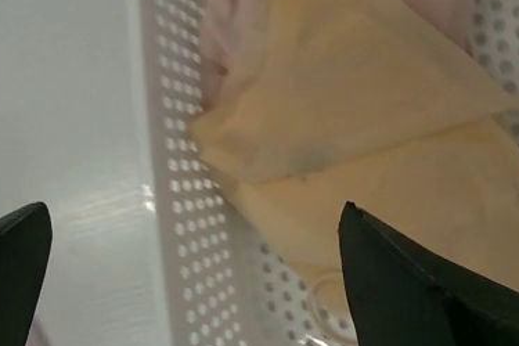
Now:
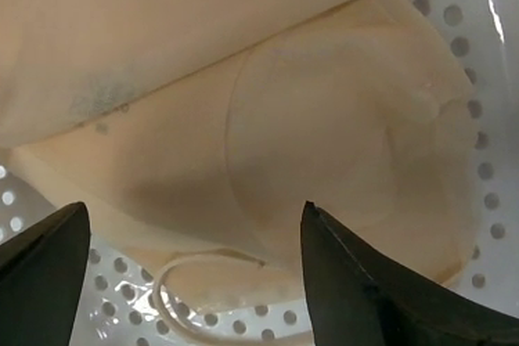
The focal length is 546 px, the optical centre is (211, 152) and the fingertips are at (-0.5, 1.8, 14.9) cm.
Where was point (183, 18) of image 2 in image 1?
[361, 121]
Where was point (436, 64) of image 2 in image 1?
[517, 168]
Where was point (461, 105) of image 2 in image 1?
out of view
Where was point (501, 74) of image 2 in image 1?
out of view
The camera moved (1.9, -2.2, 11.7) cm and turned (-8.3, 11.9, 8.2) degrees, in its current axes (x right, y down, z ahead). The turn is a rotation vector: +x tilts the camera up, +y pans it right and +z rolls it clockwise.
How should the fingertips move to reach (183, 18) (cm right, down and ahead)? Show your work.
In image 1: (361, 121)
Lens distortion: small
Corrected for the turn = (361, 121) rotated by (8.3, -11.9, -8.2) degrees = (235, 30)
Parallax in x = 235 - 183 = 52 px
Pixels from centre = 235 - 211 = 24 px
Depth = (focal length * move right - pixels from centre * move ahead) / parallax = (546 * 1.9 - 24 * 11.7) / 52 = (1037.4 - 280.8) / 52 = 756.6 / 52 = 14.6 cm
Right of the camera = (x - centre x) * depth / focal length = (183 - 211) * 14.6 / 546 = -0.7 cm
Down from the camera = (y - centre y) * depth / focal length = (18 - 152) * 14.6 / 546 = -3.6 cm
Offset = (right, down, depth) - fingertips = (-0.7, -3.6, 14.6) - (-0.5, 1.8, 14.9) = (-0.2, -5.4, -0.3) cm
Would the fingertips close on that exact spot? no
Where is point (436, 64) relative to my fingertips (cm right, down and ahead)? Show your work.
In image 1: (517, 168)
Lens distortion: small
Corrected for the turn = (517, 168) rotated by (8.3, -11.9, -8.2) degrees = (378, 58)
Parallax in x = 378 - 436 = -58 px
Pixels from centre = 378 - 211 = 167 px
Depth = (focal length * move right - pixels from centre * move ahead) / parallax = (546 * 1.9 - 167 * 11.7) / (-58) = (1037.4 - 1953.9) / (-58) = -916.5 / (-58) = 15.8 cm
Right of the camera = (x - centre x) * depth / focal length = (436 - 211) * 15.8 / 546 = 6.5 cm
Down from the camera = (y - centre y) * depth / focal length = (64 - 152) * 15.8 / 546 = -2.5 cm
Offset = (right, down, depth) - fingertips = (6.5, -2.5, 15.8) - (-0.5, 1.8, 14.9) = (7.0, -4.3, 0.9) cm
Would the fingertips close on that exact spot? no
